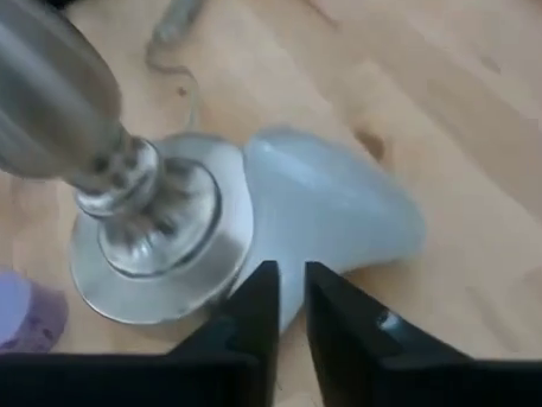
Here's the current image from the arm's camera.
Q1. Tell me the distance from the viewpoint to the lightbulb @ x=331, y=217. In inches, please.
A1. approximately 6.6 in

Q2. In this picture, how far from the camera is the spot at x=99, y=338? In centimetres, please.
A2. approximately 23.6 cm

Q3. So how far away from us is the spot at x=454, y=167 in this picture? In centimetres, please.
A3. approximately 22.7 cm

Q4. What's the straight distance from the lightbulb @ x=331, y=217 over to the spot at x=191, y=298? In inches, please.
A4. approximately 3.4 in

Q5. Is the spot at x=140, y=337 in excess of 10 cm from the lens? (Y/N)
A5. Y

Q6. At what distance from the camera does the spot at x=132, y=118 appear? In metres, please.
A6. approximately 0.330 m

